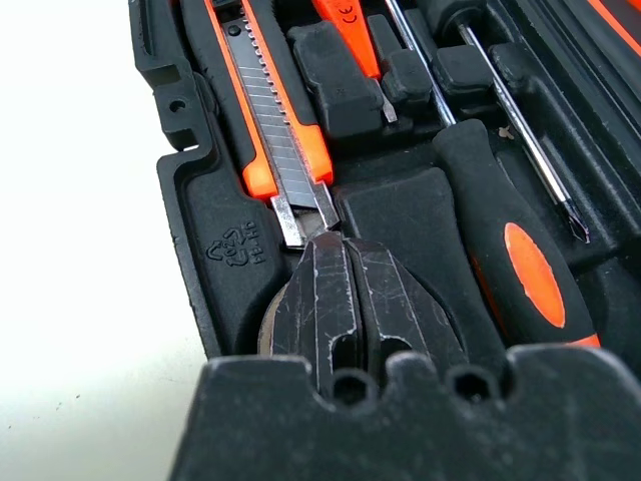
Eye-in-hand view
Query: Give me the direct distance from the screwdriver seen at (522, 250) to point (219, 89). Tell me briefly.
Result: Estimated: 11.0 cm.
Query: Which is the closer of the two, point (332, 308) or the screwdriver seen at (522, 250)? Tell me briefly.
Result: point (332, 308)
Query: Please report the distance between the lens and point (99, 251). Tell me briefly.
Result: It's 13.0 cm away.
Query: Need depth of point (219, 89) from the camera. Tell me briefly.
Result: Looks like 13.6 cm.
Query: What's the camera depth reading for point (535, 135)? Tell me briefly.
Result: Looks like 14.3 cm.
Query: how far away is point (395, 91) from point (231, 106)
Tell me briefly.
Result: It's about 5.6 cm.
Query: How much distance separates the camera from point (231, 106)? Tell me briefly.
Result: That's 13.3 cm.
